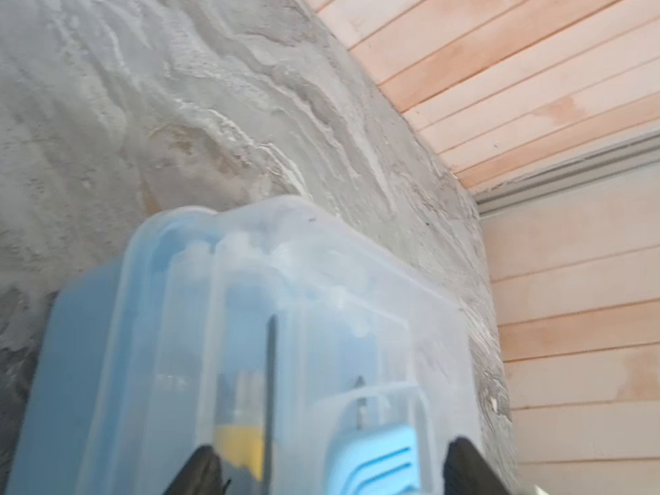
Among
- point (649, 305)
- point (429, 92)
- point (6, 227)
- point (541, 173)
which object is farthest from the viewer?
point (541, 173)

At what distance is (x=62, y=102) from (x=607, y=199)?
30.59 inches

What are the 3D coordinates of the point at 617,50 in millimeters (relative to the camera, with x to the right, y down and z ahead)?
(369, -236, 560)

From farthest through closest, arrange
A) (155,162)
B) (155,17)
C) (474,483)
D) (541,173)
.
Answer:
(541,173) → (155,17) → (155,162) → (474,483)

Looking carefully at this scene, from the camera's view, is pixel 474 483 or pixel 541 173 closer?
pixel 474 483

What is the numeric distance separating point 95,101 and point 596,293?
728mm

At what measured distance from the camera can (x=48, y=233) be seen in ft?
0.648

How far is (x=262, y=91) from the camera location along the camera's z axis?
34.7 cm

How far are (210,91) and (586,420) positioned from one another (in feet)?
2.199

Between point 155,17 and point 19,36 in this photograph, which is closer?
point 19,36

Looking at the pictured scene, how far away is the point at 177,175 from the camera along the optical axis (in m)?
0.262

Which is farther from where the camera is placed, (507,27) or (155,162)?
(507,27)

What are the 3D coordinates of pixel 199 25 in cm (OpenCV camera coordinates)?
(-9.1, -14.4, 30.4)

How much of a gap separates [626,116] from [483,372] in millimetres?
424

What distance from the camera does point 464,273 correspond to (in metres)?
0.639

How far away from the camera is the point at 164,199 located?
25.0 centimetres

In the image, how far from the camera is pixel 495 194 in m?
0.816

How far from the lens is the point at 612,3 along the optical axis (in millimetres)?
501

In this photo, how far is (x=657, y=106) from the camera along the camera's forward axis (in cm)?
65.1

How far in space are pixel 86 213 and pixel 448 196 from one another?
53.9 cm

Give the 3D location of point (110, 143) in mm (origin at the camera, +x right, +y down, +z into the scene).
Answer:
(-113, -51, 231)

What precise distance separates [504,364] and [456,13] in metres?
0.516

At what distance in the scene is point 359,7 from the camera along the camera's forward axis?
49.5 cm
